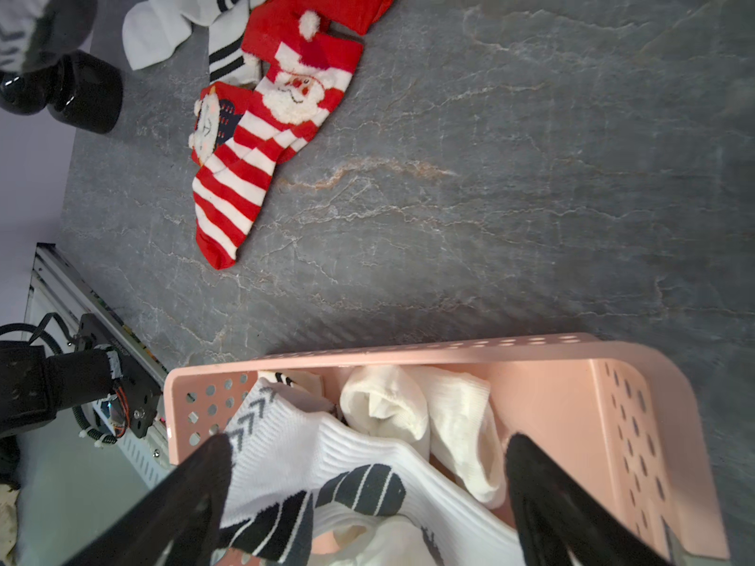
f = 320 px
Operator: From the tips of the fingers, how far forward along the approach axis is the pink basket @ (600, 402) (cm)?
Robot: 6.9 cm.
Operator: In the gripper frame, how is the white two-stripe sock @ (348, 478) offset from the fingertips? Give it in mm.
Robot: 10 mm left, 92 mm down and 53 mm forward.
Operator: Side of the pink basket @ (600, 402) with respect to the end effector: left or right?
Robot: Right.
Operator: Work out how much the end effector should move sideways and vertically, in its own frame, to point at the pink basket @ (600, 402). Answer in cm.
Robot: 13.2 cm right and 5.2 cm down.
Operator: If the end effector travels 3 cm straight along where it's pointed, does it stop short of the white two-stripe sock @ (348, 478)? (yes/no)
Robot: Yes.
